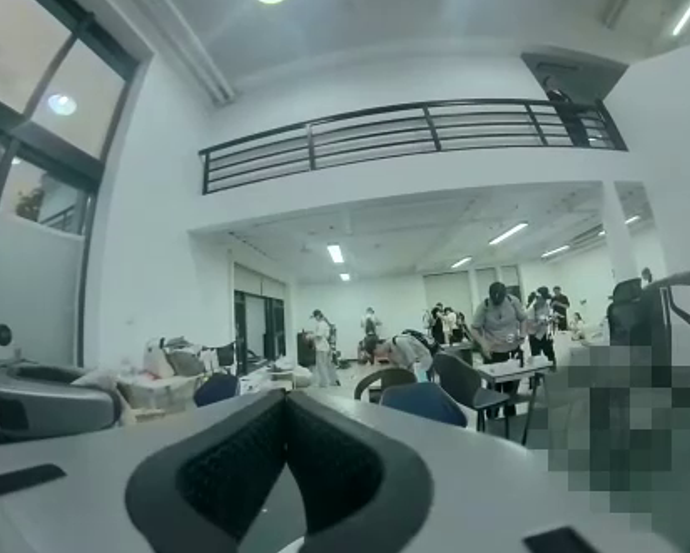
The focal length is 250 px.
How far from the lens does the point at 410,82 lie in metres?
3.59

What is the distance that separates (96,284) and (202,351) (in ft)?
4.36

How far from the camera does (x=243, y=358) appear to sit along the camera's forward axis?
501.4 cm

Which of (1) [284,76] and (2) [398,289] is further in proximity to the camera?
(2) [398,289]

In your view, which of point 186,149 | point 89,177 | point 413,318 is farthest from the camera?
point 413,318

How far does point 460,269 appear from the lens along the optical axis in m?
7.49

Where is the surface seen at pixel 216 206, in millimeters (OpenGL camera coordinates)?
(-1762, 985, -3115)

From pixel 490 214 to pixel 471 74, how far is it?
250.6 cm

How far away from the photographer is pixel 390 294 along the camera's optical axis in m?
6.76

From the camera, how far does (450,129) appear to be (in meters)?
3.35

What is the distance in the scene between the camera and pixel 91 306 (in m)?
1.71

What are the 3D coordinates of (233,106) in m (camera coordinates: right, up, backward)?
(-1.932, 3.184, -3.762)

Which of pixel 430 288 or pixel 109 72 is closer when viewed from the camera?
pixel 109 72

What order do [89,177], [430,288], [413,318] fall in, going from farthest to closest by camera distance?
1. [430,288]
2. [413,318]
3. [89,177]

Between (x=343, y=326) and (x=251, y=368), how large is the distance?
2.54m

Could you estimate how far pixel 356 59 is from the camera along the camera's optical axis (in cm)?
363.8

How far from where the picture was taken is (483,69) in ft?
11.83

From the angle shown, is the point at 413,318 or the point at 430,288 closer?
the point at 413,318

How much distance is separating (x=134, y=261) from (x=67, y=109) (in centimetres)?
212.5

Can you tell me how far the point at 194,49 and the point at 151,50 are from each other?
0.72m

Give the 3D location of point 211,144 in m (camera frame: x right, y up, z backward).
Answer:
(-2.229, 2.316, -3.614)

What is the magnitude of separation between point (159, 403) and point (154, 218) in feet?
7.20

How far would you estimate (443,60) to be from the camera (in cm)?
366.8
